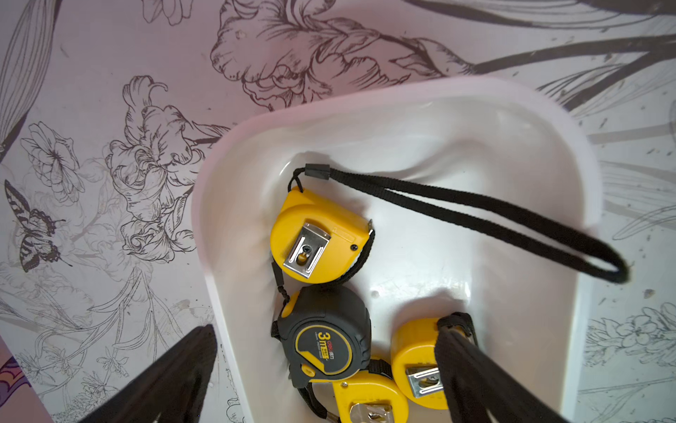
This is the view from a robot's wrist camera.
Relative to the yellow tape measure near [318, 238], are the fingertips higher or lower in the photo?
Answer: In the photo, the fingertips appear lower than the yellow tape measure near [318, 238].
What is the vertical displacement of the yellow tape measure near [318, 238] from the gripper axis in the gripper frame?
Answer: Nudge it 0.6 cm up.
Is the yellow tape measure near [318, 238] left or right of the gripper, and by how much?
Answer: For the yellow tape measure near [318, 238]: 0.7 cm to the left.
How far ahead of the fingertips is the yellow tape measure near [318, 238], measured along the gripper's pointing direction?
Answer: Approximately 6.0 cm.
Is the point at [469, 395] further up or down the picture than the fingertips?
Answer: The point at [469, 395] is further down in the picture.
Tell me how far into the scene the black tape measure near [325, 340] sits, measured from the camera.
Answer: It's 15.5 cm away.
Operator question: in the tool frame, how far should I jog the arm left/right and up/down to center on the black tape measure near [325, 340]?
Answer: To center the black tape measure near [325, 340] on the tool axis, the gripper moves 0.3 cm to the left and 5.5 cm down.
